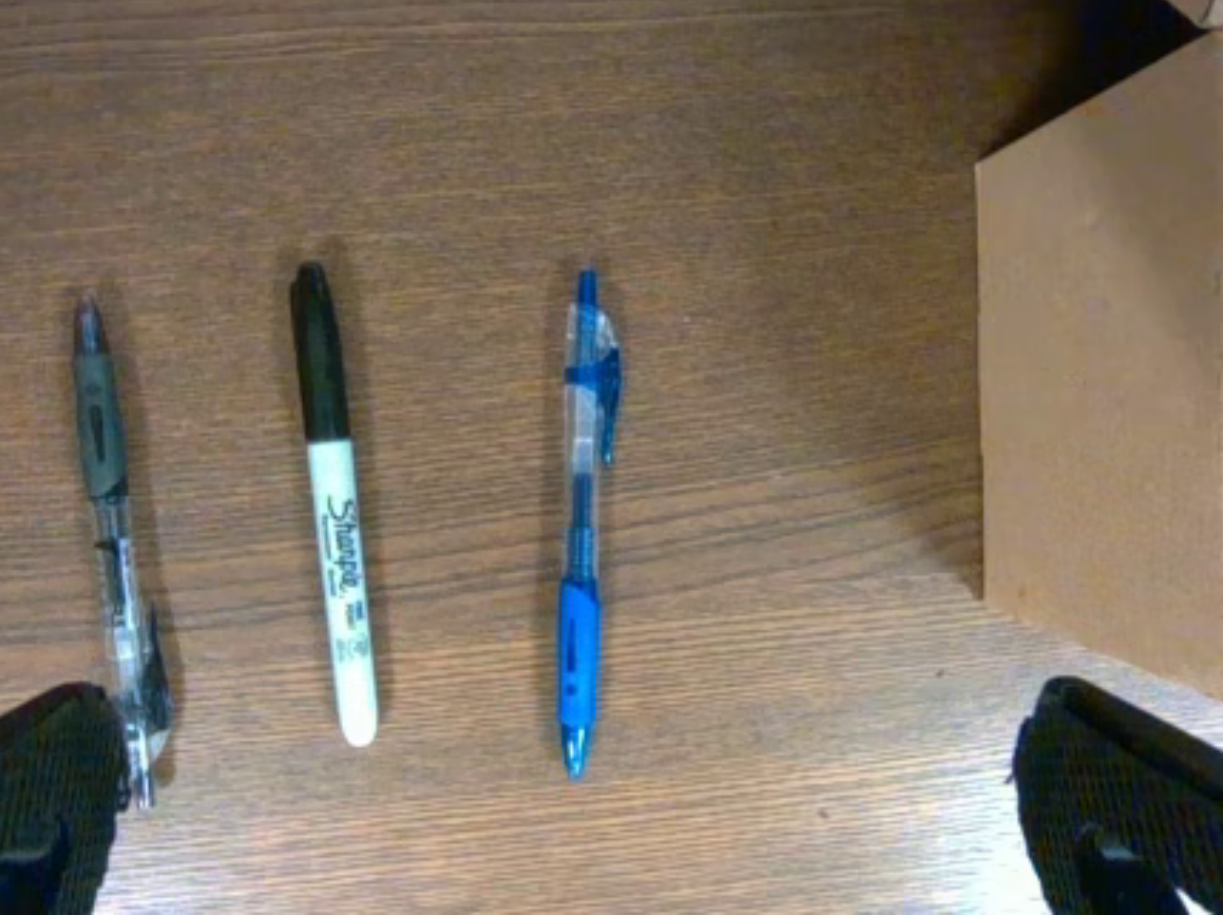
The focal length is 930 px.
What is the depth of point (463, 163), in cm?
27.2
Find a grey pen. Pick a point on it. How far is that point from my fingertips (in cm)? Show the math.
Where the fingertips would meet: pixel (576, 732), depth ≈ 9.5 cm
Grey pen: pixel (132, 634), depth ≈ 26.0 cm
Ahead = object depth - fingertip depth = 26.0 - 9.5 = 16.5 cm
Right of the fingertips ≈ -12.7 cm
Down from the fingertips ≈ 3.1 cm
Straight-line distance = √(ahead² + right² + down²) = √(16.5² + (-12.7)² + 3.1²) = 21.1 cm
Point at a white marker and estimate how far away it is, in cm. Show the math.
Pixel: (315, 320)
Edge pixels: (309, 263), (361, 745)
Size in the image = √((361 - 309)² + (745 - 263)²) = 485 px
True size ≈ 13.7 cm
Distance = focal length · true size / size in the image = 930 · 13.7 / 485 = 26.3 cm
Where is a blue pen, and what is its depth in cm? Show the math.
Pixel: (594, 357)
Edge pixels: (580, 776), (595, 289)
Size in the image = √((595 - 580)² + (776 - 289)²) = 487 px
True size ≈ 14.0 cm
Distance = focal length · true size / size in the image = 930 · 14.0 / 487 = 26.7 cm
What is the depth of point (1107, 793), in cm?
8.0
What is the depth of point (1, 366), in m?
0.264
